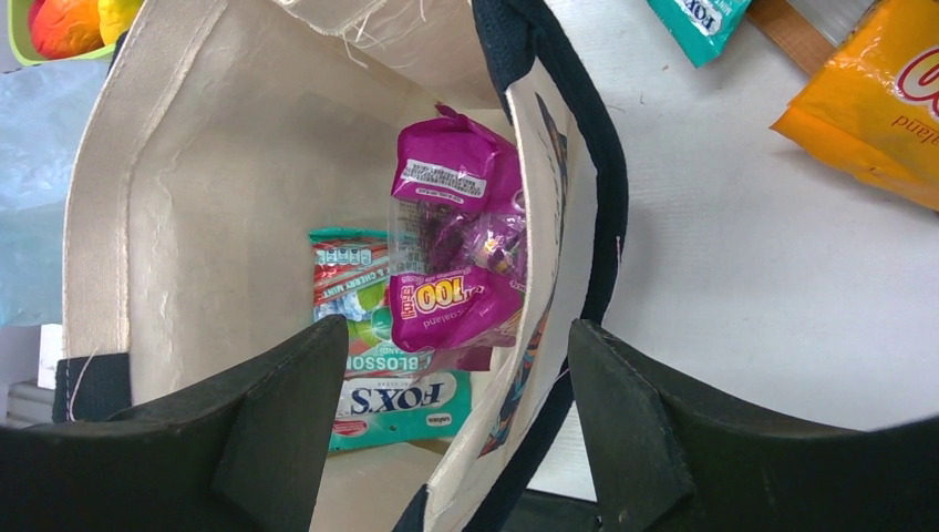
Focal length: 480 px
In the wrist camera image, does the purple packet at (454, 255) need to be moved right or left to be at the beige tote at (166, 222)?
left
in the frame, does the green packet at (382, 371) sit left or right of the beige tote at (166, 222)?
right
quick one: in the image, would the green packet at (382, 371) go down or up to get to the purple packet at (454, 255)?
up
If the gripper moves 20 cm forward, will its fingertips overshoot the beige tote at (166, 222)?
yes
To drag the green packet at (382, 371) across to the beige tote at (166, 222), does it go up or down in the image?
up
Would the fingertips end up beyond the purple packet at (454, 255) if the gripper moved forward exactly 30 cm?
yes
